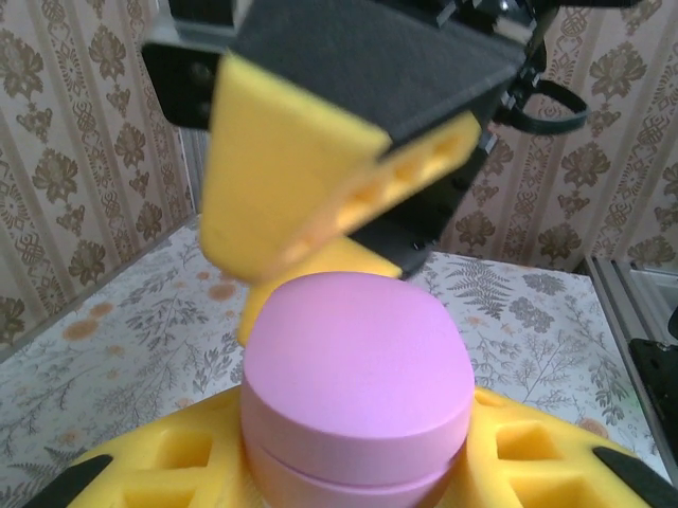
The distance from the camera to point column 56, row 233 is 559 mm.
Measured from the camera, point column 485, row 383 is 465 mm away.
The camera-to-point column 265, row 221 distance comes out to 76 mm.
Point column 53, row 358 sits 481 mm from the camera.
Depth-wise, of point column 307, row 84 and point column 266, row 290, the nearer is point column 307, row 84.
